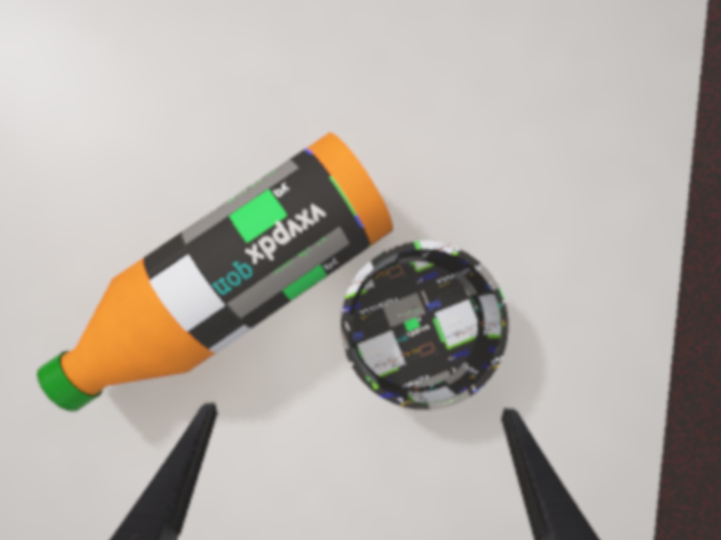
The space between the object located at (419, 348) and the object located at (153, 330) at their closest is 0.6 cm.
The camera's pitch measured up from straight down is 6 degrees.
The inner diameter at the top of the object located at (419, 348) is 8.2 cm.
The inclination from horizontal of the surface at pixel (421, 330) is 0 degrees.
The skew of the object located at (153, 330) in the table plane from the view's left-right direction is 35 degrees.
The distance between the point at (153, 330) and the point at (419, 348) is 14.7 cm.
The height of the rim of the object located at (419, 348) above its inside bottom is 3.2 cm.
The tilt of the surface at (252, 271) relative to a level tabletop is 22 degrees.
